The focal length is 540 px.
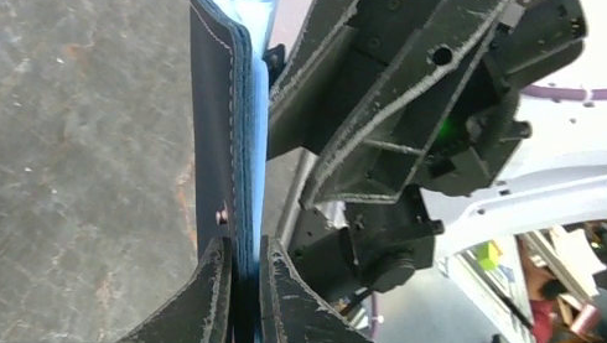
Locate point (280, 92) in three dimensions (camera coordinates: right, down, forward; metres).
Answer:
(-0.009, -0.029, 0.195)

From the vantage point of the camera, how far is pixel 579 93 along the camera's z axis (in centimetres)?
38.9

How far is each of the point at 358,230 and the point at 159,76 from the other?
10.08 inches

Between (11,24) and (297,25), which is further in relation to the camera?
(297,25)

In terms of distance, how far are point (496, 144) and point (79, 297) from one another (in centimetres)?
29.1

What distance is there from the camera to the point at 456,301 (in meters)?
0.820

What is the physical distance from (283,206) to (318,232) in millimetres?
50

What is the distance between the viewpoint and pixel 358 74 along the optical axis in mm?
238

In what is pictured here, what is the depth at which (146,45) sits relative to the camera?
55.4cm

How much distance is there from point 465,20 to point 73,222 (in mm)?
296

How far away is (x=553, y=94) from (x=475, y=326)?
1.746ft

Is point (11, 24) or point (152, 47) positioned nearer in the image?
point (11, 24)

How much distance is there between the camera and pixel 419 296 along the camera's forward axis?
73.7 centimetres

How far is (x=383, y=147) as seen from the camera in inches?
8.48

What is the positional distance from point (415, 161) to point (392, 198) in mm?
19

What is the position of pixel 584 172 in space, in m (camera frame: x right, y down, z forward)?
(0.221, 0.001, 0.445)

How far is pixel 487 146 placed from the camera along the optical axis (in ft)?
1.135

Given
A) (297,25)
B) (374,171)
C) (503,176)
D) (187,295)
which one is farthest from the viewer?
(297,25)

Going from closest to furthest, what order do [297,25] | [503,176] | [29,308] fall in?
[29,308]
[503,176]
[297,25]

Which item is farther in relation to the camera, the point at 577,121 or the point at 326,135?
the point at 577,121

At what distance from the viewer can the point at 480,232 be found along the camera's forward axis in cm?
47.1

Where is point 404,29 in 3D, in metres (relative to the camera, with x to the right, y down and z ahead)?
(0.042, -0.060, 0.230)

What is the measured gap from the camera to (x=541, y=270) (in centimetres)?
136.2
